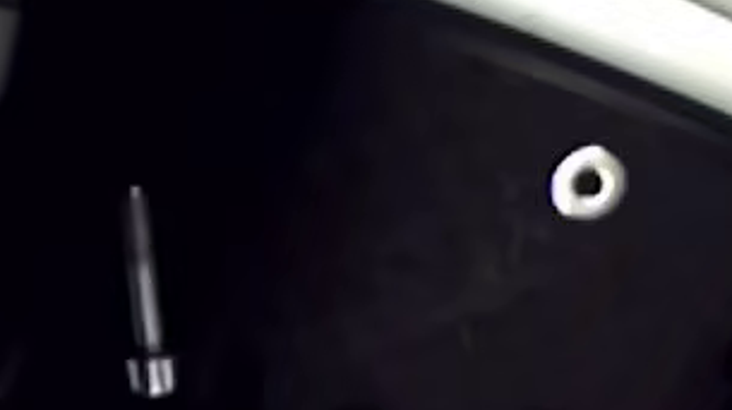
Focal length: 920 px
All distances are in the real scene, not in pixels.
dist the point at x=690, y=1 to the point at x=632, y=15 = 14 mm
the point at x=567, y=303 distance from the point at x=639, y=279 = 19 mm
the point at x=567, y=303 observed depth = 218 mm
